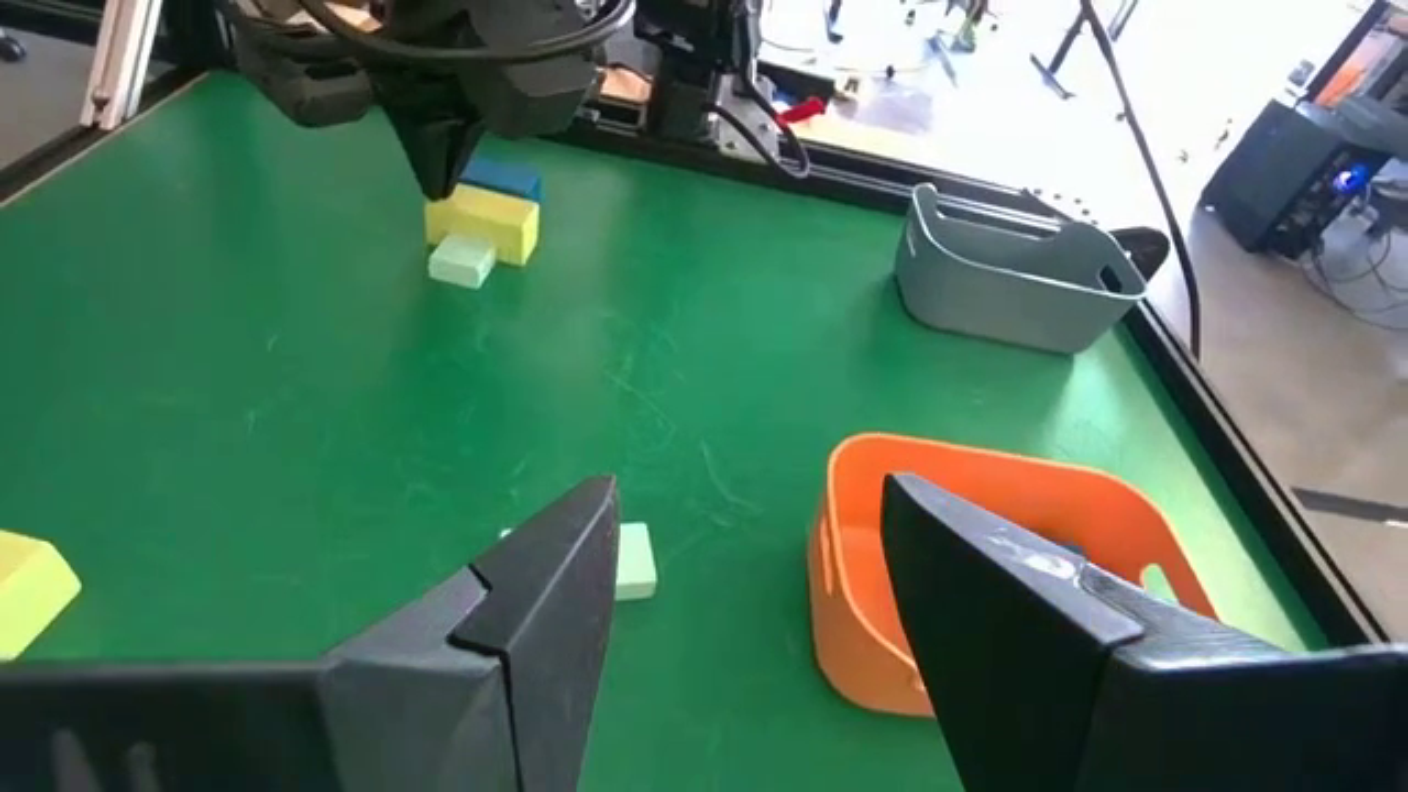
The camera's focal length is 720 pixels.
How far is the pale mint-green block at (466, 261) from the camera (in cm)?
39.5
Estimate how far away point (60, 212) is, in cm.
38.6
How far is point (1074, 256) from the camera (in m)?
0.52
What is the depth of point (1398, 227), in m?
2.82
